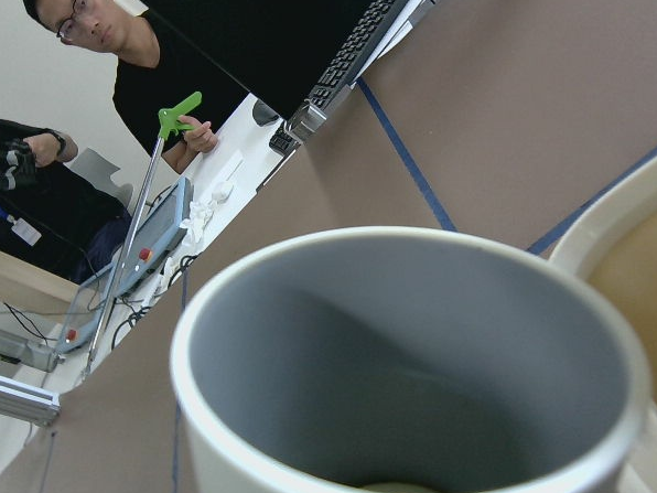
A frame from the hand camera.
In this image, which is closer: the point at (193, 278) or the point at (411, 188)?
point at (411, 188)
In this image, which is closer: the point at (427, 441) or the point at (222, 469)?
point at (222, 469)
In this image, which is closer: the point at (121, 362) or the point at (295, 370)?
point at (295, 370)
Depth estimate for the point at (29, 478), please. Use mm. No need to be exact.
912
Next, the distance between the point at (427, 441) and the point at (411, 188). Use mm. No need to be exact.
369
